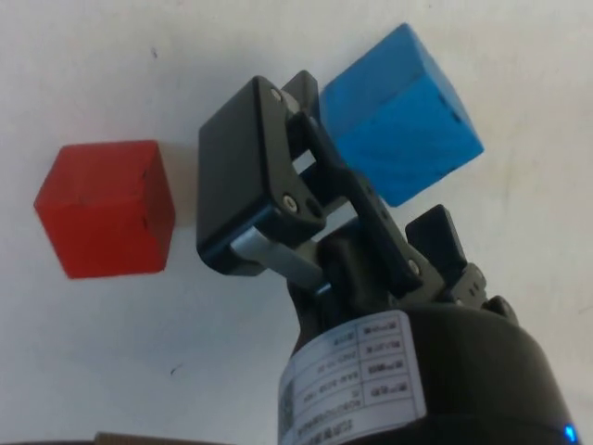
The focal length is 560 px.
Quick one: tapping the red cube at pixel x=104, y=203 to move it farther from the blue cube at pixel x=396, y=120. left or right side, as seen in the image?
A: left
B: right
B
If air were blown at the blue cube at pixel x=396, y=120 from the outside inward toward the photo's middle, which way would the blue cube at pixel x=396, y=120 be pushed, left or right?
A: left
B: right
A
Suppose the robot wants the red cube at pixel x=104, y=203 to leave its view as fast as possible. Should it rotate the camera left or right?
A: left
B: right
B
